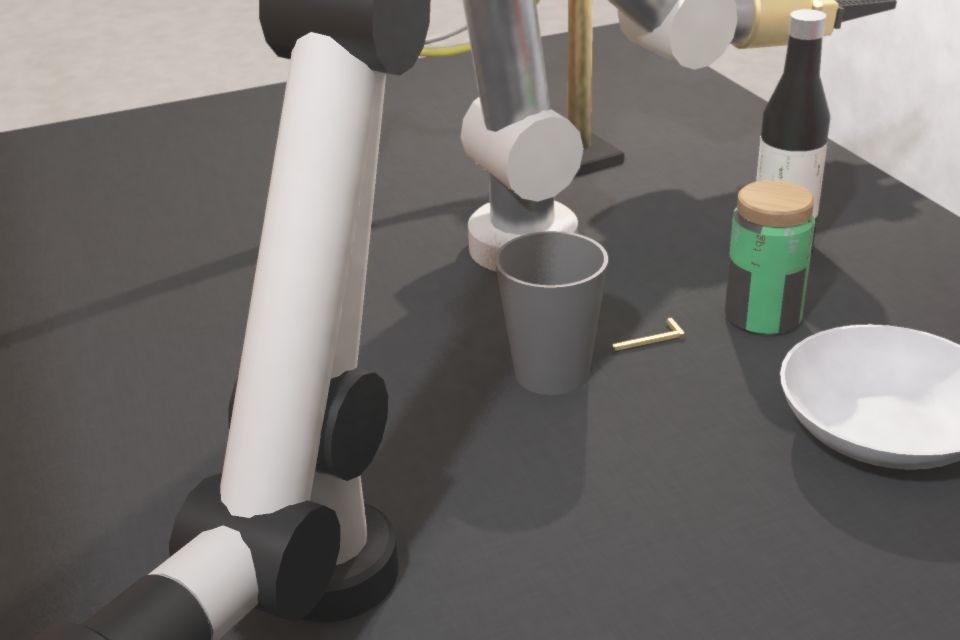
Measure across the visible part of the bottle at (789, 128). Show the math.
Actual span: about 5.7 cm
Endpoints: (762, 125), (827, 133)
Span in pixels = sqrt((827 - 762)^2 + (133 - 125)^2) = 65 px
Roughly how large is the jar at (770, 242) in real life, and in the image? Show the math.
Actual span: about 13.2 cm
Endpoints: (762, 334), (777, 180)
Span in pixels = sqrt((777 - 762)^2 + (334 - 180)^2) = 155 px
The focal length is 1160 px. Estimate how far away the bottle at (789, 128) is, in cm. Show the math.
Depth = focal length * actual span / span in pixels = 1160 * 5.7 / 65 = 101.7 cm
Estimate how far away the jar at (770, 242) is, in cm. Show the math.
Depth = focal length * actual span / span in pixels = 1160 * 13.2 / 155 = 98.8 cm
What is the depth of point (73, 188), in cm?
131.0
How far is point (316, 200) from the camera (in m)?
0.634
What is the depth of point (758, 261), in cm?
96.6
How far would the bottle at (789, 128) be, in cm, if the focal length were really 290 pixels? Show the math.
Depth = focal length * actual span / span in pixels = 290 * 5.7 / 65 = 25.4 cm
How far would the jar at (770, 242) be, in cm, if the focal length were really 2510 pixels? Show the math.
Depth = focal length * actual span / span in pixels = 2510 * 13.2 / 155 = 213.8 cm
